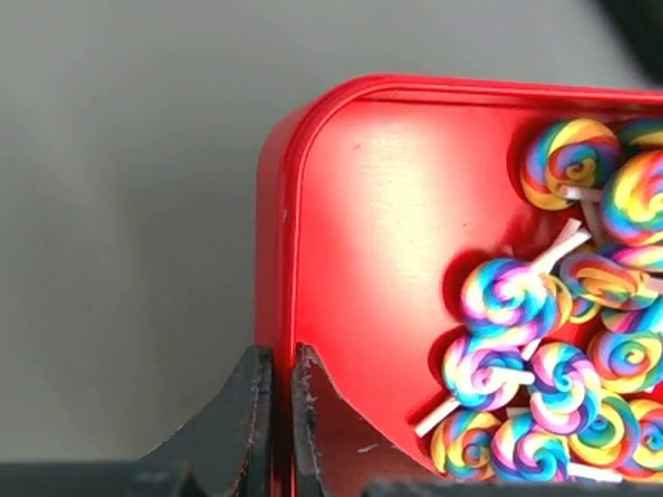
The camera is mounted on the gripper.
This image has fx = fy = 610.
What is the true 3D distance from the spot at x=155, y=16 to the spot at x=372, y=273? A rough figure will do.
16 cm
What is the true 3D distance from the spot at x=547, y=178 to the spot at x=124, y=369? A rough figure will do.
16 cm
What is the true 3D distance from the spot at x=120, y=137 to the spot at x=409, y=265? A rough figure will do.
13 cm
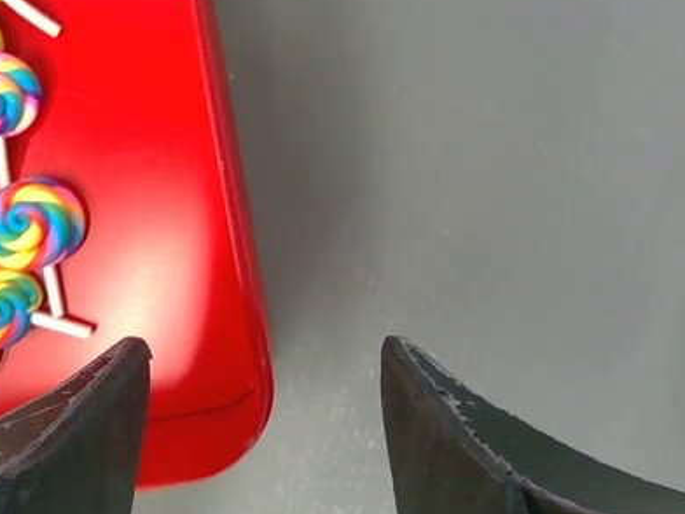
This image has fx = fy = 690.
What is the true 3D distance from the spot at x=575, y=105 to the spot at x=619, y=175? A rough figure will do.
3 cm
What is the true 3D distance from the spot at x=107, y=291 to the spot at x=677, y=479? A rough figure will do.
20 cm
What is the true 3D distance from the spot at x=166, y=401 to the spot at x=479, y=369? A rough figure will do.
10 cm
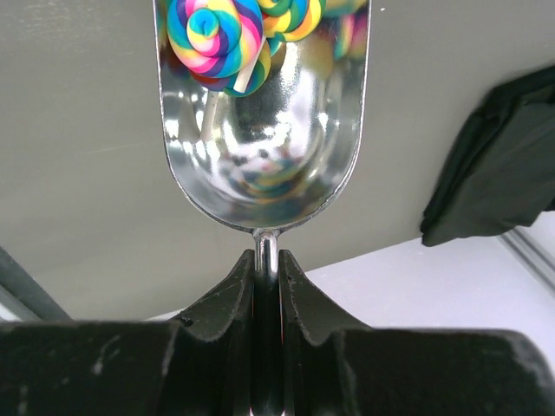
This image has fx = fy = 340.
What is the true 3D distance from the spot at x=338, y=250 to the spot at x=71, y=230? A rough figure will do.
33 cm
What is the true 3D distance from the spot at x=408, y=176 to the spot at x=280, y=279? A rough figure will do.
35 cm
What is the true 3D distance from the spot at x=94, y=17 to the spot at x=317, y=201? A rough figure will do.
18 cm
